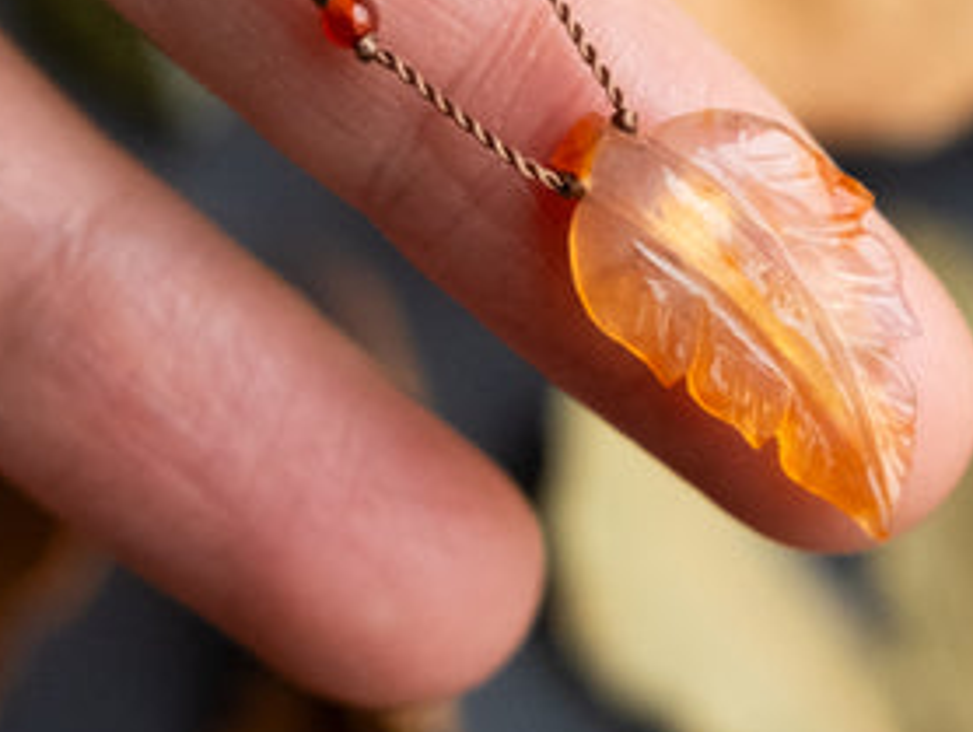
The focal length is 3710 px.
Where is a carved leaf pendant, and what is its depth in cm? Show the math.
Position in the image: (754, 292)
Endpoints: (610, 124), (901, 485)
Size in the image = √((901 − 610)² + (485 − 124)²) = 464 px
Actual size ≈ 1.9 cm
Depth = focal length × actual size ÷ size in the image = 3710 × 1.9 ÷ 464 = 15.2 cm
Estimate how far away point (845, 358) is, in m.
0.151
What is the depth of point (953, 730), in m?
0.199
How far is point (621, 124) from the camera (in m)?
0.154
